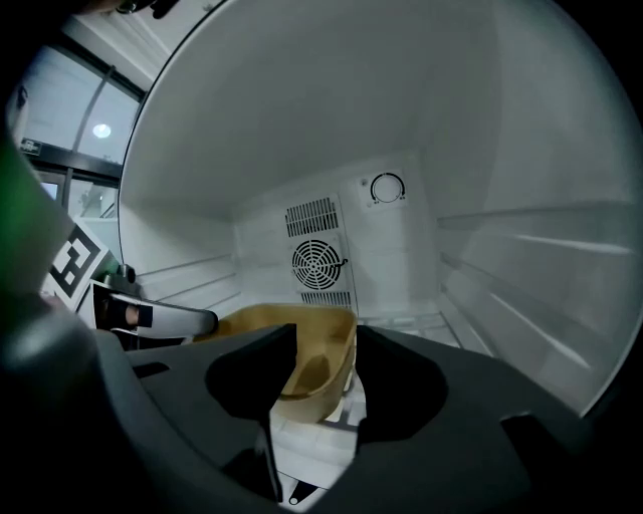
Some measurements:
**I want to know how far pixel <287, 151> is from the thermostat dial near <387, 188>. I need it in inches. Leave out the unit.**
5.2

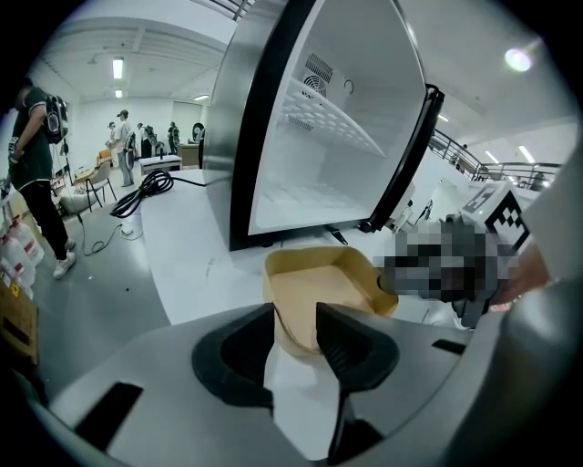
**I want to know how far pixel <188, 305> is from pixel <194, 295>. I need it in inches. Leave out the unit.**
0.5

